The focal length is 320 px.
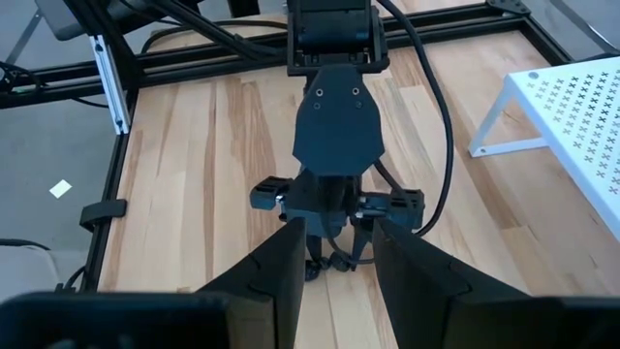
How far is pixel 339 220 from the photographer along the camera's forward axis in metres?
0.257

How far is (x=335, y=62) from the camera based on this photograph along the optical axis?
0.254 meters

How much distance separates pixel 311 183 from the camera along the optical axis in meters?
0.272

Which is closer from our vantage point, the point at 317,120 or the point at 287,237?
the point at 287,237

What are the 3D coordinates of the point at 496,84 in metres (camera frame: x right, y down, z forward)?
(0.309, -0.152, 0.519)

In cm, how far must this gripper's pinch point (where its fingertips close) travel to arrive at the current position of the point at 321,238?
25.7

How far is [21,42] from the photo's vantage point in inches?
86.09

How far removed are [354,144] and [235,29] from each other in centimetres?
53.9

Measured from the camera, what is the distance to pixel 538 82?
12.86 inches

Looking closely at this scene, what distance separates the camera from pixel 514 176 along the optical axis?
42.4 cm

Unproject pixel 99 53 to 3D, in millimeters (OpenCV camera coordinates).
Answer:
(-329, -190, 486)

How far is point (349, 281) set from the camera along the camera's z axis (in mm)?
363

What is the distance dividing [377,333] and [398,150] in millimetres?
247

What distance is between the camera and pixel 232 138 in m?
0.492

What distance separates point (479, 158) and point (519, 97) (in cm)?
13.1

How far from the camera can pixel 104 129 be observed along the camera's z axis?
0.545m

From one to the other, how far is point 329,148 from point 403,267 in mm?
142

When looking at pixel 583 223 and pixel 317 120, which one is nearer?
pixel 317 120

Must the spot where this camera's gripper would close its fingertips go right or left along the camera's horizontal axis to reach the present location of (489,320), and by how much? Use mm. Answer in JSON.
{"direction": "right", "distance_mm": 17}

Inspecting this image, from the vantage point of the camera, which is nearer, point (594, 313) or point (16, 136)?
point (594, 313)

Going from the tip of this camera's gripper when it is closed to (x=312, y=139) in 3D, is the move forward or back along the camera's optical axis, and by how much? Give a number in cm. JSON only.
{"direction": "forward", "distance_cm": 10.4}

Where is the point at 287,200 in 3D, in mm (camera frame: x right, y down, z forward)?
(-20, 20, 266)

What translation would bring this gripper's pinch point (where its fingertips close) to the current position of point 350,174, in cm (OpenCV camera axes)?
(1.7, -2.0, 10.7)

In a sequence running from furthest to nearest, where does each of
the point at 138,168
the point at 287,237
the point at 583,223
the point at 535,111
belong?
the point at 138,168, the point at 583,223, the point at 535,111, the point at 287,237

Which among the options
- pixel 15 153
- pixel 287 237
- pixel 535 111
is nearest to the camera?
pixel 287 237

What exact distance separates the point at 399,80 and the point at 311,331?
415 millimetres

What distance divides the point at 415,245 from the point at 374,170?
370 mm
